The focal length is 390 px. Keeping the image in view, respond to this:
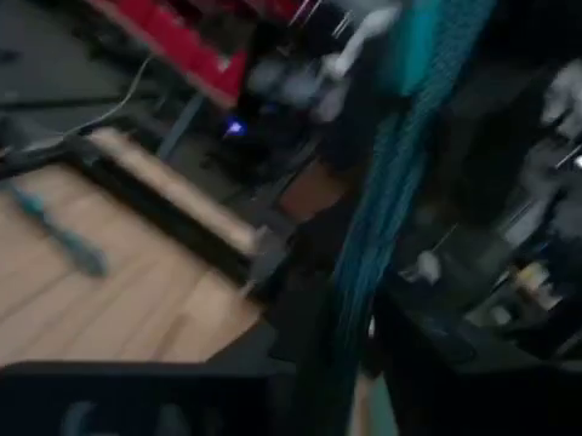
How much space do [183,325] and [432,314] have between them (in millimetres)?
428

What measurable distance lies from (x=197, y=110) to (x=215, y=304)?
72.66 inches

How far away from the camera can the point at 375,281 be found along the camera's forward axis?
91 millimetres

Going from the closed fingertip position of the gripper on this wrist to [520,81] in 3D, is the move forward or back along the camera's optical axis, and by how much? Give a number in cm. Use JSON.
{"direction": "forward", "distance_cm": 2.6}

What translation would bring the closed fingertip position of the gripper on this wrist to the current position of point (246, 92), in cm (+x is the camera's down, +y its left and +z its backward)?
(-8.2, 3.9, -8.6)

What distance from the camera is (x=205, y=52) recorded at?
1858 millimetres

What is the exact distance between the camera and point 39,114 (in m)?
2.330

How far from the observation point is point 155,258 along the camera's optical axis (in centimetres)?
52.5

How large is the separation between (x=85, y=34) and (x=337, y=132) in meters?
4.382

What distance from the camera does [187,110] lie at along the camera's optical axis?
7.189 ft

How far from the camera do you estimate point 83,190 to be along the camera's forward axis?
0.543m

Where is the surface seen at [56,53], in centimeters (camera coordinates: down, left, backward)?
(-126.3, 179.7, -313.1)

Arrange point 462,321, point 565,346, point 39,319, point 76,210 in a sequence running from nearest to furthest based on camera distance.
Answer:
1. point 462,321
2. point 39,319
3. point 76,210
4. point 565,346

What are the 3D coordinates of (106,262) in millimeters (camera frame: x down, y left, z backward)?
(51, 211, -463)

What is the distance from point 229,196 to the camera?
2.966 m

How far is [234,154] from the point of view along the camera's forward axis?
11.011ft

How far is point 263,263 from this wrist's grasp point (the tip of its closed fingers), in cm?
52.6

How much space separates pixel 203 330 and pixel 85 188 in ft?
0.838

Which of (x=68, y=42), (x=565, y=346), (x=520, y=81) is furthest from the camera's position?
(x=68, y=42)

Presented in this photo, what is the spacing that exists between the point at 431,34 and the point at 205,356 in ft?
1.406

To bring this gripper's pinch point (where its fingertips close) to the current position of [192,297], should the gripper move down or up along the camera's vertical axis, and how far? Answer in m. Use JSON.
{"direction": "down", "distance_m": 0.082}

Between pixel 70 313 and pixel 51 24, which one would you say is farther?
pixel 51 24

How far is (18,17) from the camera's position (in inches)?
126.47

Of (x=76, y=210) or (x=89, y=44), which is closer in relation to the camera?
(x=76, y=210)

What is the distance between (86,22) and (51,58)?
100.6cm

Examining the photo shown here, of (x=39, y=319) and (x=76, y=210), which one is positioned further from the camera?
(x=76, y=210)

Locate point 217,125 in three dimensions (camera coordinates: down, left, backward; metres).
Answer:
(-0.774, 0.606, -3.333)
